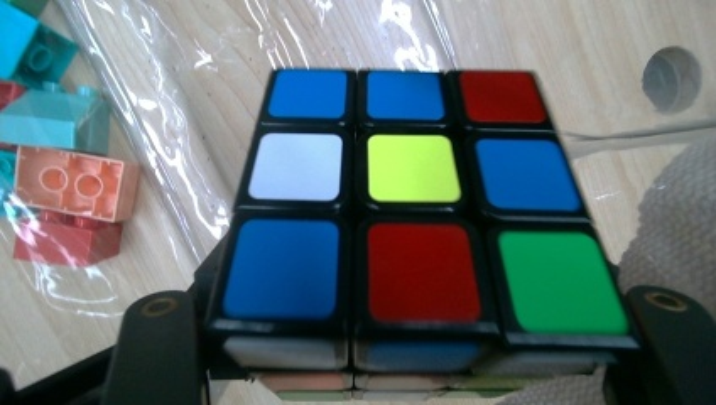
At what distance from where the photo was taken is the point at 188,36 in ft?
0.68

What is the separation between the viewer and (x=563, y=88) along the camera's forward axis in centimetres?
25.0

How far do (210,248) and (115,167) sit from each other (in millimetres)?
66

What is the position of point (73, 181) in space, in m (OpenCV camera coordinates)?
(-0.143, -0.011, 0.184)

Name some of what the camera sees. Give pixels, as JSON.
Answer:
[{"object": "cube", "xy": [414, 210]}]

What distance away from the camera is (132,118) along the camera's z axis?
206 millimetres

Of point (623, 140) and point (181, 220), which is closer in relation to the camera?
point (181, 220)

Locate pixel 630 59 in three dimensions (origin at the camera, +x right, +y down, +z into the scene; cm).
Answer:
(19.3, -10.1, 25.8)

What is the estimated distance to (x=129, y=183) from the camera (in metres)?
0.20

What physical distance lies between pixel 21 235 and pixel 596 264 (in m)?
0.24

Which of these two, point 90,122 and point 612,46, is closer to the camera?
point 90,122

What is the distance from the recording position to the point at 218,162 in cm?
21.5

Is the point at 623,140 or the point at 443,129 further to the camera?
the point at 623,140

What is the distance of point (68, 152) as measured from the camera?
181mm

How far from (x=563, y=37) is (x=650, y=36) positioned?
0.07m

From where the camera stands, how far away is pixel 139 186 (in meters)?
0.21

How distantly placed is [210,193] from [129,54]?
0.289 feet

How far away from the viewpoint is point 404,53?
23.0 centimetres
